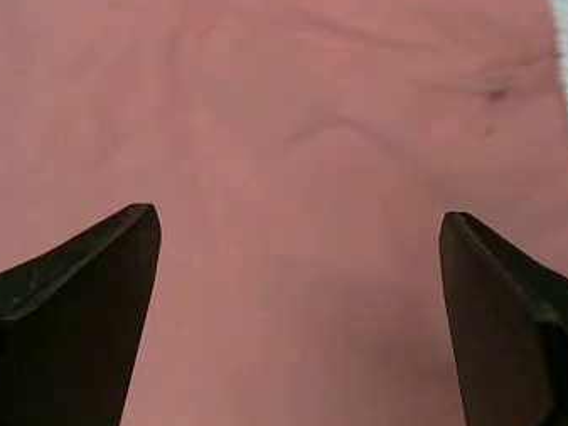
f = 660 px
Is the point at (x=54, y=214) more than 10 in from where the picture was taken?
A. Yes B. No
A. Yes
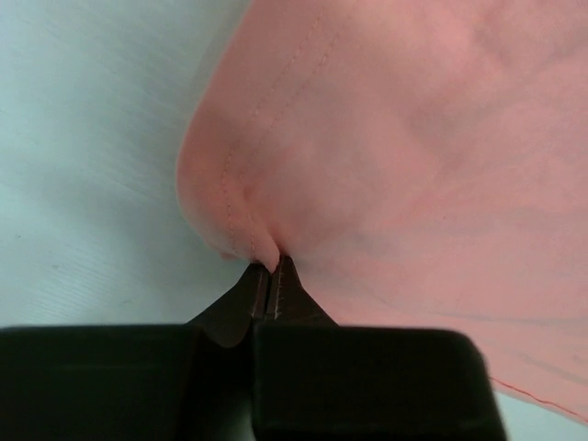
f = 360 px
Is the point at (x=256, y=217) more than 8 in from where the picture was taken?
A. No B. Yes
A. No
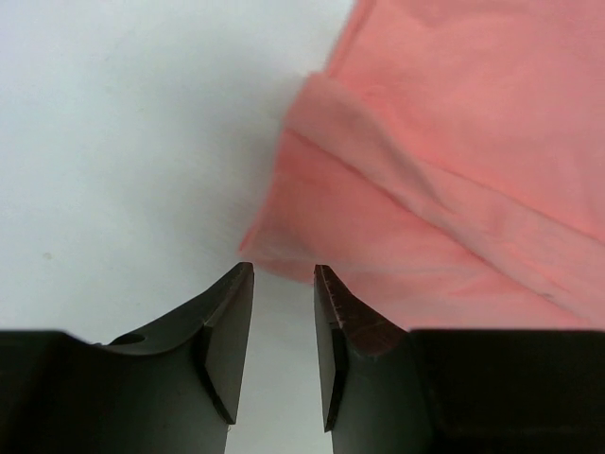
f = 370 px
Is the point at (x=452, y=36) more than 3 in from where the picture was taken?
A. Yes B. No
A. Yes
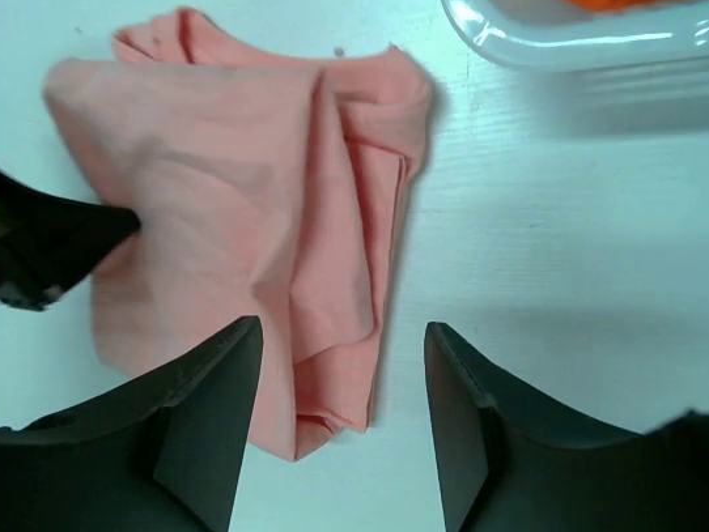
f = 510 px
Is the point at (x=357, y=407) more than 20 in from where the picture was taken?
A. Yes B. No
B. No
